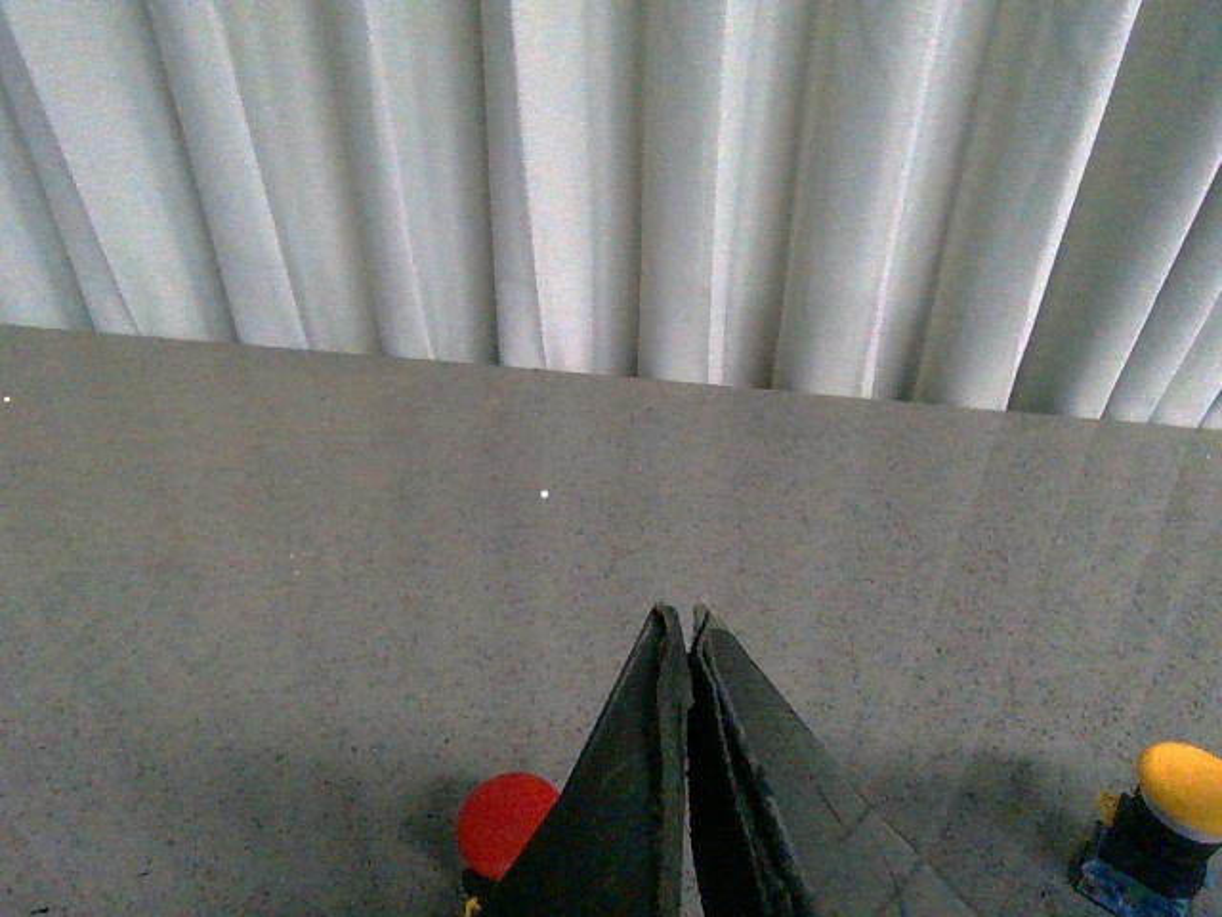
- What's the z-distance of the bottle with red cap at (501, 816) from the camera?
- Around 10.2 inches.
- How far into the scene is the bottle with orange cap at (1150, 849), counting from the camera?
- Around 11.0 inches.
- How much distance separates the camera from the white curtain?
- Around 23.7 inches.
